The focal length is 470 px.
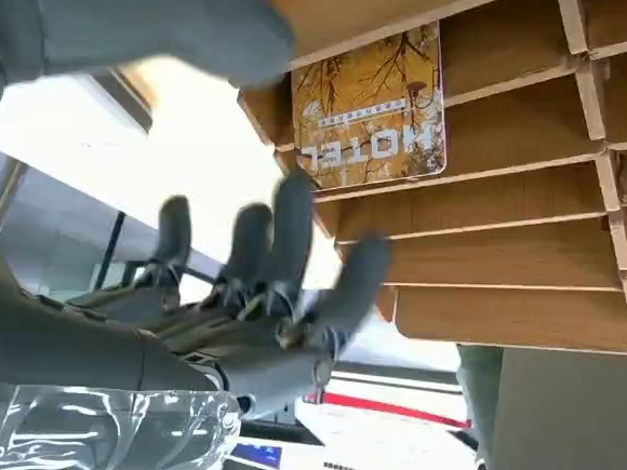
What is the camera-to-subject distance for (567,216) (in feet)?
0.480

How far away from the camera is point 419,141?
13.4cm

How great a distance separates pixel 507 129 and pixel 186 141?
26.9 centimetres

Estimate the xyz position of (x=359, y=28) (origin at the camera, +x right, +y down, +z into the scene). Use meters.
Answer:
(0.012, -0.055, 0.124)

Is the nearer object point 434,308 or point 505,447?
point 434,308

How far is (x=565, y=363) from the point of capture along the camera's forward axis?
28.2 cm

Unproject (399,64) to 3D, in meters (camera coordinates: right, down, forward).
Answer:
(0.025, -0.050, 0.138)

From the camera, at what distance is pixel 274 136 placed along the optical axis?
170 millimetres

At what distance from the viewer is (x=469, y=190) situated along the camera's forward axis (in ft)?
0.558

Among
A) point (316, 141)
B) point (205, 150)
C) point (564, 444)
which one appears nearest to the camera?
point (316, 141)

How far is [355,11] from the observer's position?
130mm

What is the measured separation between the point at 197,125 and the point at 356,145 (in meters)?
0.221

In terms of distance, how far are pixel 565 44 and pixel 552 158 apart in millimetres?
30

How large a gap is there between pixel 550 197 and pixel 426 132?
51 mm

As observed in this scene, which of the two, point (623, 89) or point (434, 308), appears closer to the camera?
point (623, 89)

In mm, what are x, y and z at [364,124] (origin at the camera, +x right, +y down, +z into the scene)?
(16, -34, 144)

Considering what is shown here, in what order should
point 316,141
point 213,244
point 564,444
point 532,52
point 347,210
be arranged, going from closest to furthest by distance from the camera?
point 532,52
point 316,141
point 347,210
point 564,444
point 213,244

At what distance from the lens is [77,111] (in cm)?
28.6

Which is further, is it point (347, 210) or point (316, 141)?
point (347, 210)

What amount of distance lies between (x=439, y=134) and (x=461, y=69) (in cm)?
2.0

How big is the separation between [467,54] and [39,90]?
0.250m

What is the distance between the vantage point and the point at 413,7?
4.59 inches

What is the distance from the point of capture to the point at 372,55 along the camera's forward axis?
0.143 meters
